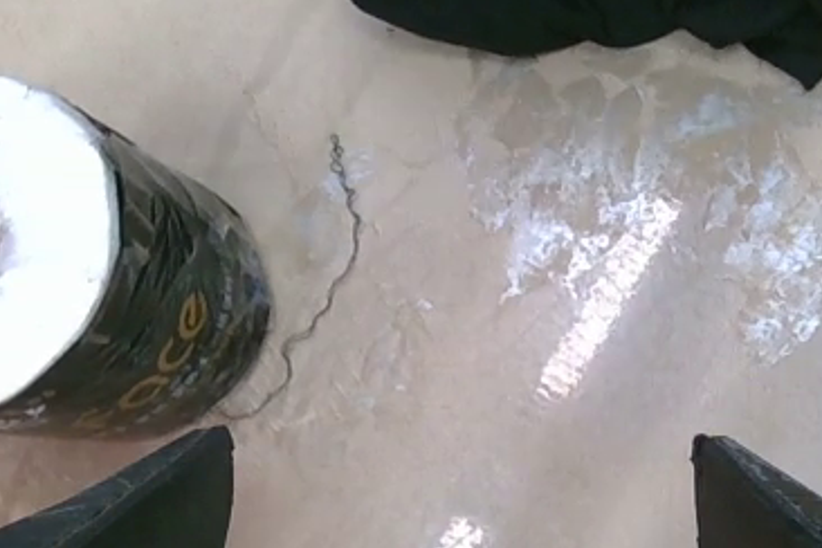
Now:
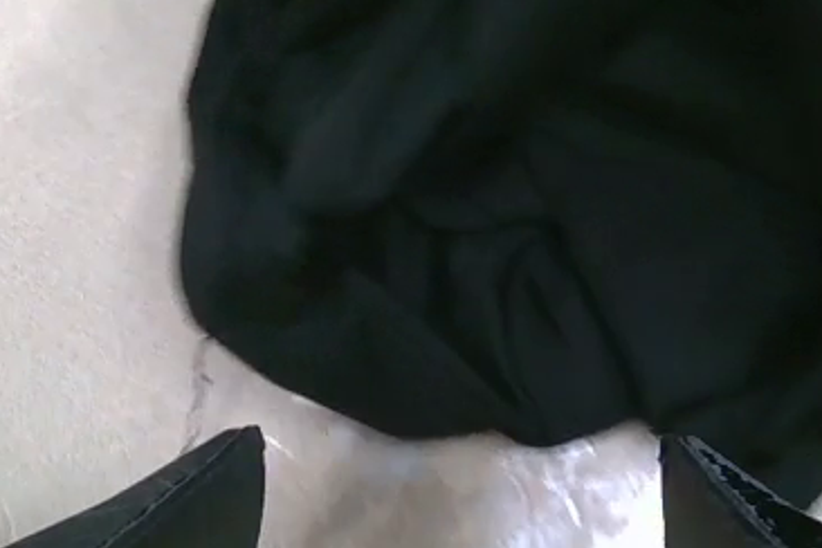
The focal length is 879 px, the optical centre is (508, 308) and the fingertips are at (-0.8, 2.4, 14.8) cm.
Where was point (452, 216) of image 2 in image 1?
out of view
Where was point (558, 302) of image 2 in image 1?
out of view
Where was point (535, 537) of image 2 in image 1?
[612, 111]
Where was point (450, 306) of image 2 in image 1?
out of view
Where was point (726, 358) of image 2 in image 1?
out of view
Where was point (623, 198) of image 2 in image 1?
out of view
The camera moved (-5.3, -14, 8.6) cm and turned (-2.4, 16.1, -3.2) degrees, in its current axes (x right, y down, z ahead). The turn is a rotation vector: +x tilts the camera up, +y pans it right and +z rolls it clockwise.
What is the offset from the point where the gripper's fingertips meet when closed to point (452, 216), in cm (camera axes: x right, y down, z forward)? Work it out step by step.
In image 1: out of view, so can't triangulate
Estimated depth ≈ 21.2 cm
Right of the camera = (x - centre x) × depth / focal length = (452 - 508) × 21.2 / 879 = -1.4 cm
Down from the camera = (y - centre y) × depth / focal length = (216 - 308) × 21.2 / 879 = -2.2 cm
From the fingertips = (right, down, depth) - fingertips = (-1.4, -2.2, 21.2) - (-0.8, 2.4, 14.8) = (-0.6, -4.6, 6.4) cm
Between the fingers? no
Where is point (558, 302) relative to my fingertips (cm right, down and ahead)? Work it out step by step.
In image 1: out of view, so can't triangulate
Estimated depth ≈ 21.8 cm
Right of the camera = (x - centre x) × depth / focal length = (558 - 508) × 21.8 / 879 = 1.2 cm
Down from the camera = (y - centre y) × depth / focal length = (302 - 308) × 21.8 / 879 = -0.1 cm
From the fingertips = (right, down, depth) - fingertips = (1.2, -0.1, 21.8) - (-0.8, 2.4, 14.8) = (2.0, -2.5, 7.0) cm
Between the fingers? no
